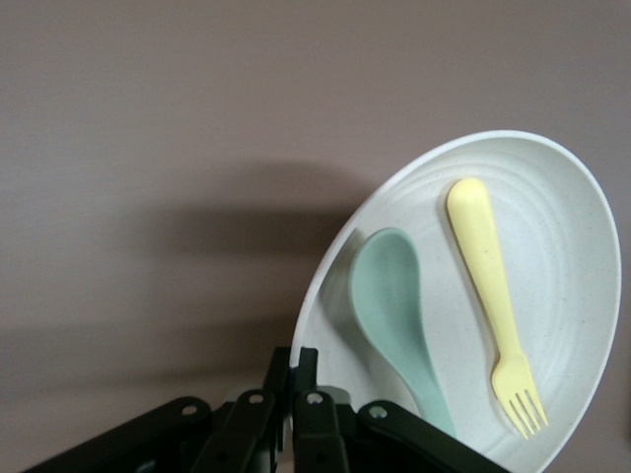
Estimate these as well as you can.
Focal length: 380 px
Is a spoon in the frame? (yes/no)

Yes

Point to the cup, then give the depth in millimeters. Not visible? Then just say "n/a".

n/a

Give a pixel on a fork, and its distance along the optical axis in millimeters. Not visible? Then just say "n/a".

[488, 286], 198 millimetres

